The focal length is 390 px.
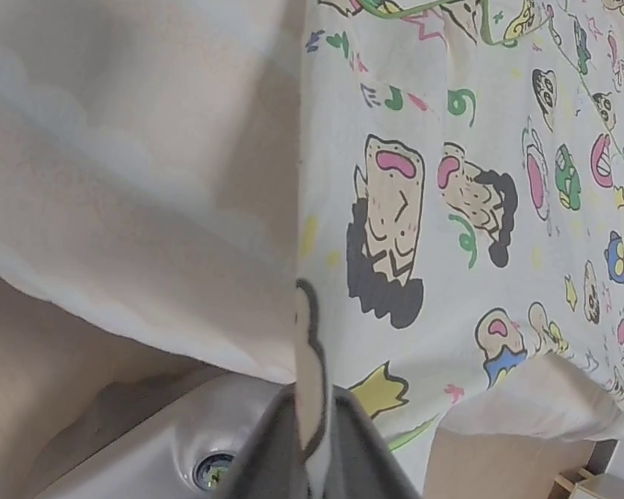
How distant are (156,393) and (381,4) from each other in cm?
47.1

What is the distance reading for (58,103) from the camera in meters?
0.124

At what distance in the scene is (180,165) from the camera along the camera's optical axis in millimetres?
145

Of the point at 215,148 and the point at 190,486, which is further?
the point at 190,486

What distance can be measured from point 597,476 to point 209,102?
1.925 m

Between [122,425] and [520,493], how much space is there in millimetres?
1371

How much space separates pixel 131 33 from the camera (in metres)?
0.129

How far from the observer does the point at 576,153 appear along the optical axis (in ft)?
0.832

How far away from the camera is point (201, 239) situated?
0.155m

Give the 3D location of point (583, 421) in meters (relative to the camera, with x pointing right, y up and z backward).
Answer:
(0.314, -0.212, -0.385)

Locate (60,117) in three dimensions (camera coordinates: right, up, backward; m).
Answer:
(-0.096, 0.047, -0.126)

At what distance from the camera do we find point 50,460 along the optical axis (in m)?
0.413

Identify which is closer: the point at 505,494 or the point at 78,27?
the point at 78,27

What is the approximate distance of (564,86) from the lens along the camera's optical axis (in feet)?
0.777

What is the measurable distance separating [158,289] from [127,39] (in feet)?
0.344

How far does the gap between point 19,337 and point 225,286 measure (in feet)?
1.617

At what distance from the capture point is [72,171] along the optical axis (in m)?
0.133

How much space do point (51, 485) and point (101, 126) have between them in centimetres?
41.7

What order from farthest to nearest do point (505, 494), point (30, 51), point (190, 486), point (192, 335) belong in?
point (505, 494) > point (190, 486) > point (192, 335) > point (30, 51)

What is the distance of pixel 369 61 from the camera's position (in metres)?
0.145

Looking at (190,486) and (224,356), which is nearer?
(224,356)

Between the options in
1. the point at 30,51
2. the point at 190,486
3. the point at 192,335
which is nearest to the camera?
the point at 30,51

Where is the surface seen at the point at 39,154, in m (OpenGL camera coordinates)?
(-0.105, 0.033, -0.127)
